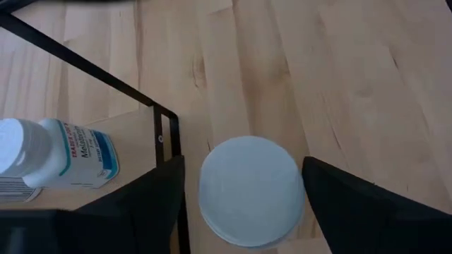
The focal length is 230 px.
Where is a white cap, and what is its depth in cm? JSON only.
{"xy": [246, 190], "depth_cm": 10.3}
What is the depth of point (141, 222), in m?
0.06
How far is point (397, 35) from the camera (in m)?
0.22
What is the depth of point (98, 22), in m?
0.35
